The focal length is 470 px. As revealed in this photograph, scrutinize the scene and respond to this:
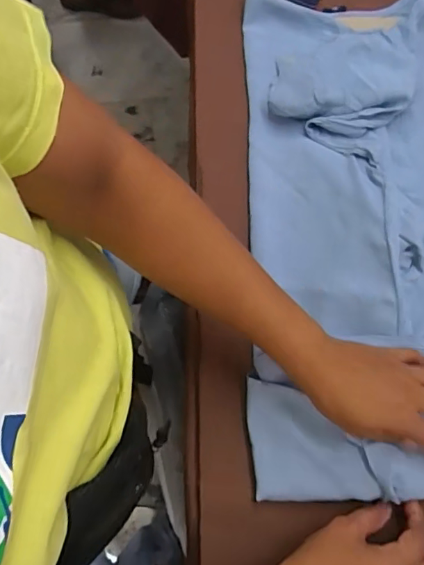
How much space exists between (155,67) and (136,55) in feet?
0.296

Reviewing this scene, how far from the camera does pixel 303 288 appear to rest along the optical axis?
450 millimetres

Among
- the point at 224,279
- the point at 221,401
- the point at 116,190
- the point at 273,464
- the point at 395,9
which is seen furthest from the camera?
the point at 395,9

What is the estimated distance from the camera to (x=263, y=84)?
1.631 feet

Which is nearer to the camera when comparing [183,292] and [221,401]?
[183,292]

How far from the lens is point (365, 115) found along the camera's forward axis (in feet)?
1.481

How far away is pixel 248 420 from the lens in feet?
1.393

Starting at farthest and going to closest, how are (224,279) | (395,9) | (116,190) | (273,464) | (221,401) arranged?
1. (395,9)
2. (221,401)
3. (273,464)
4. (224,279)
5. (116,190)

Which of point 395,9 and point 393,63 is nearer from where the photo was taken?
point 393,63

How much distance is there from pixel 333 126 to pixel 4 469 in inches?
15.69

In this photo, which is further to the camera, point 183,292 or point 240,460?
point 240,460

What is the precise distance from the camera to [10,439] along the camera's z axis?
219mm

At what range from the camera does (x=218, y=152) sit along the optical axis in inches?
23.82

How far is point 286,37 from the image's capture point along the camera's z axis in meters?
0.493

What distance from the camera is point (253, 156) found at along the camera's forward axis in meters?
0.482

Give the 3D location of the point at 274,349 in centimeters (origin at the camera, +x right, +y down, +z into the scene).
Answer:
(4.8, 4.9, 36.0)

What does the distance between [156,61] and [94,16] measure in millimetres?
326

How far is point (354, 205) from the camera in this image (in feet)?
1.439

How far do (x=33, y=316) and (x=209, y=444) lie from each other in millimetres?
283

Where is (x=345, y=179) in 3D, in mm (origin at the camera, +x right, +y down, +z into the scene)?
(130, -101, 448)

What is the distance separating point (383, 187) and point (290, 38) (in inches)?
7.85

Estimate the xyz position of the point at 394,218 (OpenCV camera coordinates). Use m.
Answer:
(0.168, -0.060, 0.426)

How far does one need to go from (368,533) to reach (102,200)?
1.075 feet
